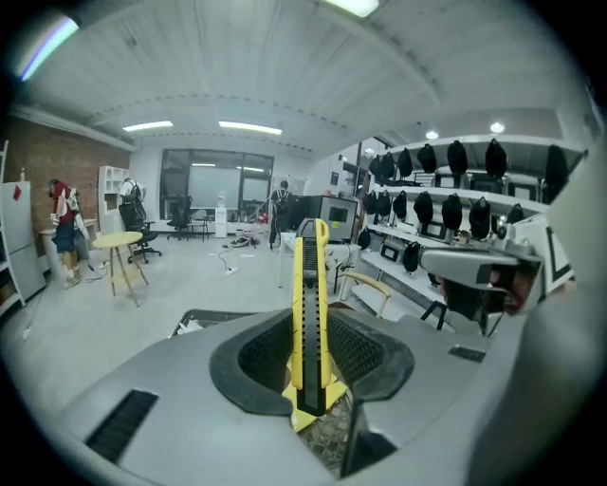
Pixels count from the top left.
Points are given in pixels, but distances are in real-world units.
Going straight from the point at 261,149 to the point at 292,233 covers 335.2 cm.
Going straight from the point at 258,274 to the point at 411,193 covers 219.0 cm.
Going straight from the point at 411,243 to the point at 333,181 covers 421.2 cm.
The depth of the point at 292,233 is 183.0 cm.
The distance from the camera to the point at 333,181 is 472.6 cm.
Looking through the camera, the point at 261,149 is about 366.4 cm away.
